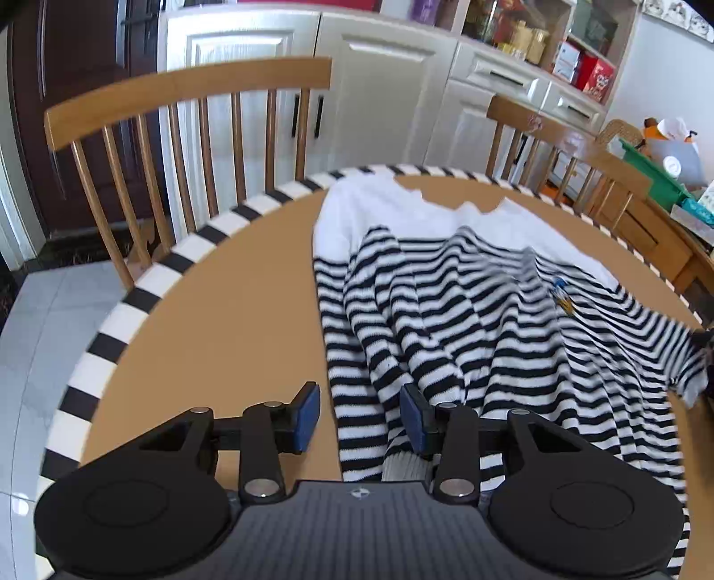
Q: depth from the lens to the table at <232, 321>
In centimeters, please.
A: About 20.5 centimeters from the camera.
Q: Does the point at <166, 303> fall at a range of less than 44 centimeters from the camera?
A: yes
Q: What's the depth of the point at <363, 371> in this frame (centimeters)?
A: 19.9 centimeters, roughly.
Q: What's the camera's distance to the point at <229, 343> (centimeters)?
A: 19.4 centimeters from the camera.
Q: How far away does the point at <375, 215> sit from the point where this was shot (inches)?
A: Looks like 12.5 inches.
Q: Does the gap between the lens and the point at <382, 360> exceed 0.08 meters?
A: yes
